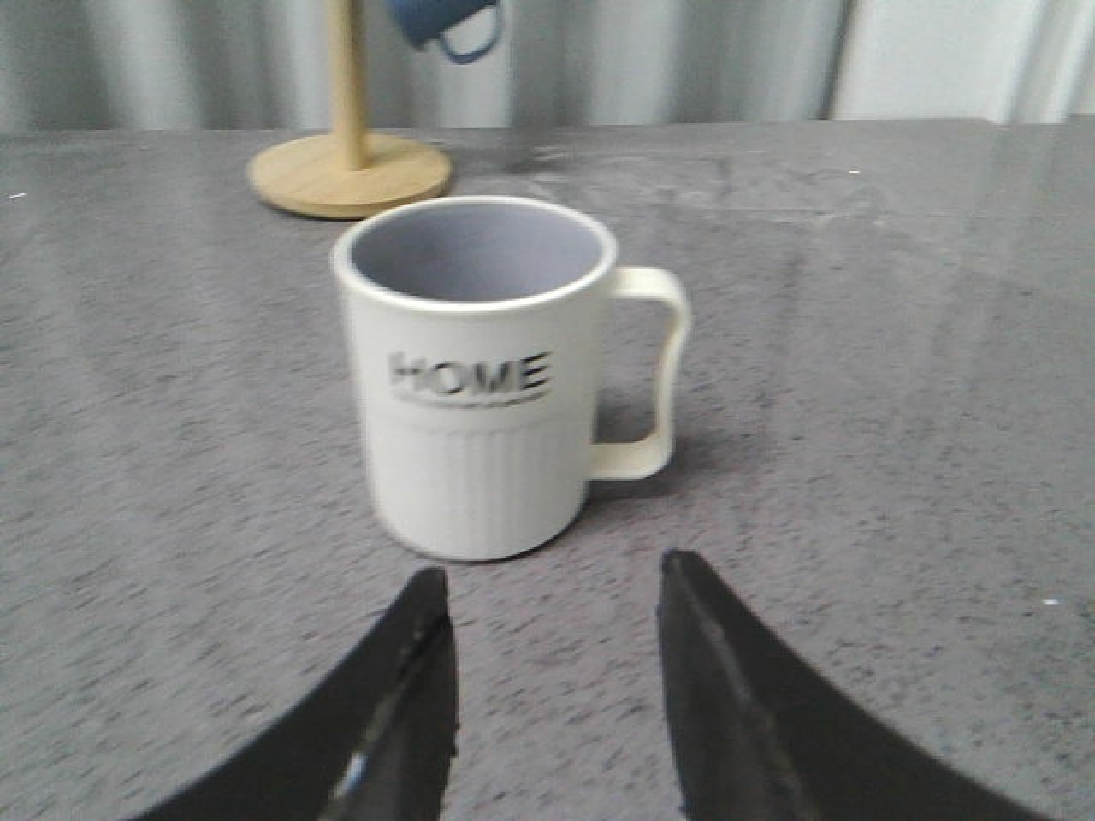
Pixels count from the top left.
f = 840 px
Question: What's the camera's distance to the cup near x=476, y=462, in m?
Answer: 0.255 metres

Question: Compared to 0.04 metres, is the cup near x=476, y=462 wider? True or false?
Answer: true

